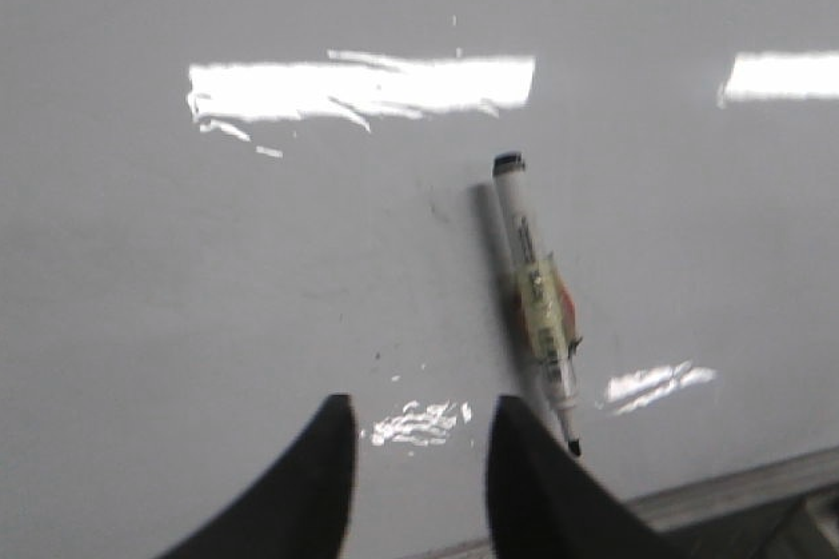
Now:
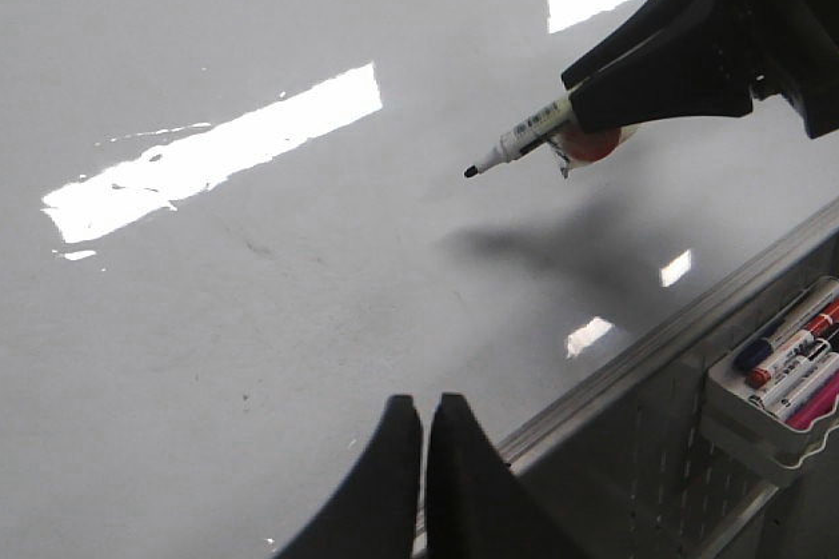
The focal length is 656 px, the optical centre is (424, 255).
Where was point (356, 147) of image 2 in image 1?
[569, 143]
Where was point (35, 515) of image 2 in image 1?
[147, 396]
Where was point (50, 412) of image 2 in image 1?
[194, 300]
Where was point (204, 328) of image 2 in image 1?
[362, 274]
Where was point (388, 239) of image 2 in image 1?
[568, 251]
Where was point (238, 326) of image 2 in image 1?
[394, 283]
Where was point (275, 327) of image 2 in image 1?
[428, 299]
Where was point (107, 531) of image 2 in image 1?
[206, 439]
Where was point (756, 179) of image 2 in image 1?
out of view
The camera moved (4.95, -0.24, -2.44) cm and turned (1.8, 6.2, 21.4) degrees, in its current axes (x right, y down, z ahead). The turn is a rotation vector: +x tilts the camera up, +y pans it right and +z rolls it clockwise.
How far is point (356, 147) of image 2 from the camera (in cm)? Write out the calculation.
Match in image 1: (569, 143)
Lens distortion: small
With the camera's turn undone = (569, 143) rotated by (-1.8, -6.2, -21.4) degrees = (451, 134)
Parallax in x = 451 - 356 = 95 px
Pixels from centre = 451 - 424 = 27 px
Depth = (focal length * move right - pixels from centre * move ahead) / parallax = (656 * 4.95 - 27 * (-2.44)) / 95 = (3247.2 - (-65.88)) / 95 = 3313.08 / 95 = 34.9 cm
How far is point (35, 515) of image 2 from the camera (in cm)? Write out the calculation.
Match in image 1: (147, 396)
Lens distortion: small
With the camera's turn undone = (147, 396) rotated by (-1.8, -6.2, -21.4) degrees = (138, 535)
Parallax in x = 138 - 35 = 103 px
Pixels from centre = 138 - 424 = -286 px
Depth = (focal length * move right - pixels from centre * move ahead) / parallax = (656 * 4.95 - (-286) * (-2.44)) / 103 = (3247.2 - 697.84) / 103 = 2549.36 / 103 = 24.8 cm
